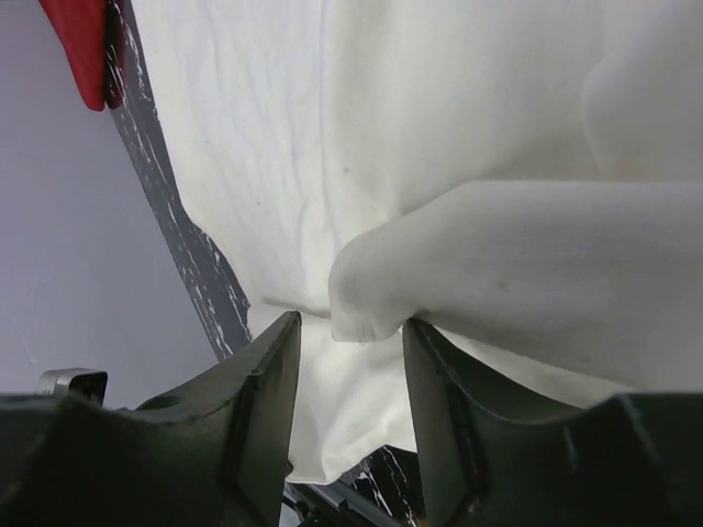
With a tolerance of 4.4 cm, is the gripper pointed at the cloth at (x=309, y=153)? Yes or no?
Yes.

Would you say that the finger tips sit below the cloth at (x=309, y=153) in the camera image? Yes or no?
Yes.

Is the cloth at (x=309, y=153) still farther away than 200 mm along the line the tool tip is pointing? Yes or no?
No.

